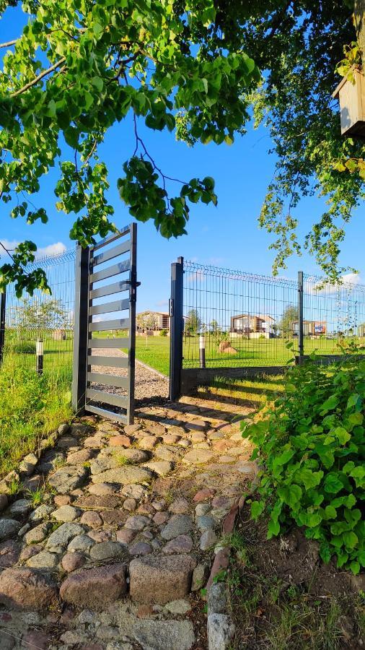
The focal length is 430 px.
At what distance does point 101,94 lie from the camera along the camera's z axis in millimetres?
2342

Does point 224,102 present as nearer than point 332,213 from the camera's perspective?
Yes

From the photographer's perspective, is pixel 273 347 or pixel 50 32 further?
pixel 273 347

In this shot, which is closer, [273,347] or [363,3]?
[363,3]

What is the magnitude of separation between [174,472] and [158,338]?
41.5ft

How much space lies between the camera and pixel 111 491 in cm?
390

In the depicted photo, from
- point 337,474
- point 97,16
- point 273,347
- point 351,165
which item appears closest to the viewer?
point 337,474

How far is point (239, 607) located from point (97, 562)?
114cm

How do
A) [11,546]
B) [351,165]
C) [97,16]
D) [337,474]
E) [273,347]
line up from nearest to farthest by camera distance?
[337,474], [97,16], [11,546], [351,165], [273,347]

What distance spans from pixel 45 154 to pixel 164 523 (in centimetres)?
419

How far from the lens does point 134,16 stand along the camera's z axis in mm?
2689

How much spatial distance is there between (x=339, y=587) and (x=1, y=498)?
2890mm

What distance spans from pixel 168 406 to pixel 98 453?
194cm

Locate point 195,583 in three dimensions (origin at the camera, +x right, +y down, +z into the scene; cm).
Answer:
(8, 163, 274)

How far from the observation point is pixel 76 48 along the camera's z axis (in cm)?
348

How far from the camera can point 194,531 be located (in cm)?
322

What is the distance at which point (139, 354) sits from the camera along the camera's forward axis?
56.7 ft

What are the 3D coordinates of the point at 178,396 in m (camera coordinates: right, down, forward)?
(-0.06, 1.15, 6.97)

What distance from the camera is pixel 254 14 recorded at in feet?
20.9

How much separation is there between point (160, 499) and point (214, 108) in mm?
3100

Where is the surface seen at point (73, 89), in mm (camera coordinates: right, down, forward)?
(-583, -1265, 2334)

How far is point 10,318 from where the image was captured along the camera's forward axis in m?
9.12

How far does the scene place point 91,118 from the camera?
247 cm
